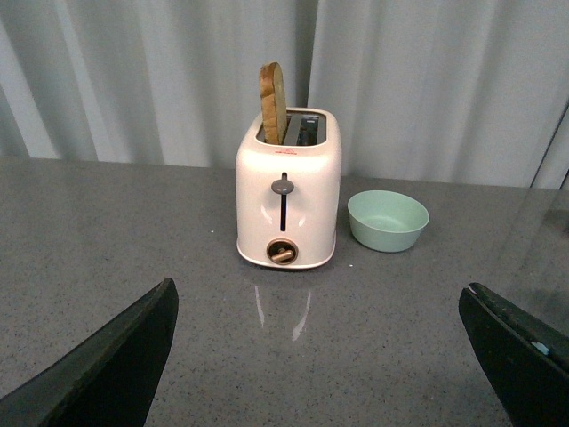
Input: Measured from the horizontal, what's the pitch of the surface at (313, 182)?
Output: around 80°
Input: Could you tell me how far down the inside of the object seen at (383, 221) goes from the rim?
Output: around 1.7 inches
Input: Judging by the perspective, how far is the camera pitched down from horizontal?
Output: around 30°
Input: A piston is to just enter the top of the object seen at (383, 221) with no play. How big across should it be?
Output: around 4.7 inches
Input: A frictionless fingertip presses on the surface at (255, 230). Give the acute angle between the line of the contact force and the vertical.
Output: around 89°
